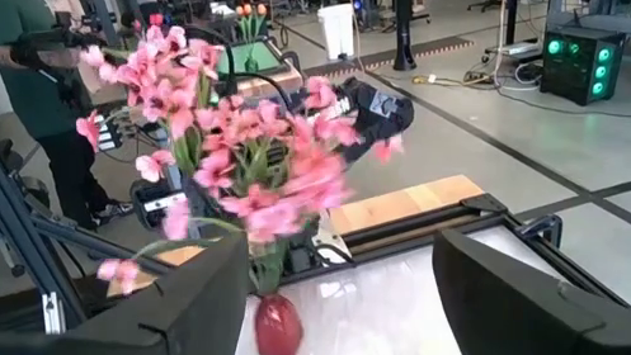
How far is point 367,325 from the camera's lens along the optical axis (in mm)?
594

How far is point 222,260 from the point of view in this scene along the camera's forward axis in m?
0.082

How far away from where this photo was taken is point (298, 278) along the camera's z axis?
0.692 m

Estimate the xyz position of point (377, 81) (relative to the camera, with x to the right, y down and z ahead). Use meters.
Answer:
(0.668, -1.034, 4.476)

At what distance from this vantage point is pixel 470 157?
2.767 m

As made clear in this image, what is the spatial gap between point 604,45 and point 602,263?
6.317ft

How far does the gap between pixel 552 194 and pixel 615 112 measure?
123.7cm

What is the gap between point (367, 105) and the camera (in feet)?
2.164

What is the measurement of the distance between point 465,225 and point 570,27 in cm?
330.0

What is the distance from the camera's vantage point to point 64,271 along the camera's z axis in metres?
0.588

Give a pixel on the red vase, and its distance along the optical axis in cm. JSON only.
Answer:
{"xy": [273, 326], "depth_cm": 54.4}

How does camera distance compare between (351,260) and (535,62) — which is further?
(535,62)

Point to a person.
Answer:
(20, 42)

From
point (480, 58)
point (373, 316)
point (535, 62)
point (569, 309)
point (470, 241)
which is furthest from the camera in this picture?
point (480, 58)

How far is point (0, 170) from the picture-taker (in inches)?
19.53

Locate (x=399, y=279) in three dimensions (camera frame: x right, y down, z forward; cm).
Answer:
(13.4, 16.4, 66.4)

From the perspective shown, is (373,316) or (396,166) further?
(396,166)

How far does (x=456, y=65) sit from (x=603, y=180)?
2.502 m

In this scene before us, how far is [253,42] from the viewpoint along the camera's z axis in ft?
7.360
